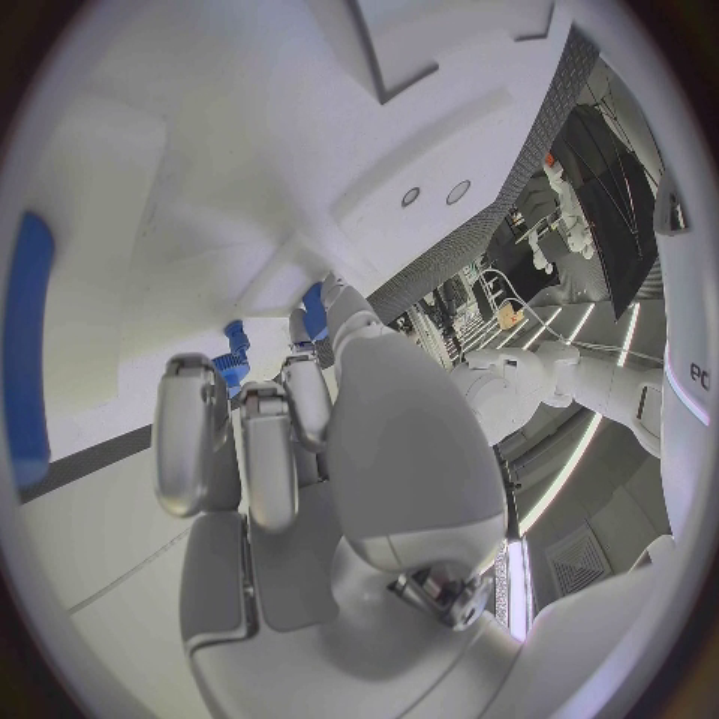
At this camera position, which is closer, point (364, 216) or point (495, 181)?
point (364, 216)

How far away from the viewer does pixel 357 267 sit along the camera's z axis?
157 mm

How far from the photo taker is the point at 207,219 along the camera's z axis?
5.4cm

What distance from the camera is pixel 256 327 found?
0.486ft

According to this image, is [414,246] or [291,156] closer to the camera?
[291,156]

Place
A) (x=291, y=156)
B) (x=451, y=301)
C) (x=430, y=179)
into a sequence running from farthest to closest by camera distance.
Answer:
(x=451, y=301), (x=430, y=179), (x=291, y=156)

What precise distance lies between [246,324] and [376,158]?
0.392ft

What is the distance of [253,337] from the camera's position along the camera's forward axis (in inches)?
6.33

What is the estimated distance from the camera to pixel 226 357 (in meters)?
0.150

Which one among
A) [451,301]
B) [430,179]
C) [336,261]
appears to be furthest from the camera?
[451,301]

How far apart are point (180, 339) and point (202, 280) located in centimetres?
4.2

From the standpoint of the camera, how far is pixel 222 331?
12.1cm

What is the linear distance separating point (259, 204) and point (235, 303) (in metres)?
0.059

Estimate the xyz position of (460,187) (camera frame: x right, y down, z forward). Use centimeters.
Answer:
(8.1, -10.4, 11.8)

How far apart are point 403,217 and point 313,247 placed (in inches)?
2.52

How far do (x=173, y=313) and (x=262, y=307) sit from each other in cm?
6.2

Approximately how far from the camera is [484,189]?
13.9 cm

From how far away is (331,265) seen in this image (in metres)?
0.135

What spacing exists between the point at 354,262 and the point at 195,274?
0.110 metres

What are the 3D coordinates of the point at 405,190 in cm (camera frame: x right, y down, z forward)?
(2.9, -7.6, 9.5)

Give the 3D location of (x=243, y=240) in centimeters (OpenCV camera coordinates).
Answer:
(-4.7, -4.1, 7.4)

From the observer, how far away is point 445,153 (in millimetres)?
80

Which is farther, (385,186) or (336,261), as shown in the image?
(336,261)
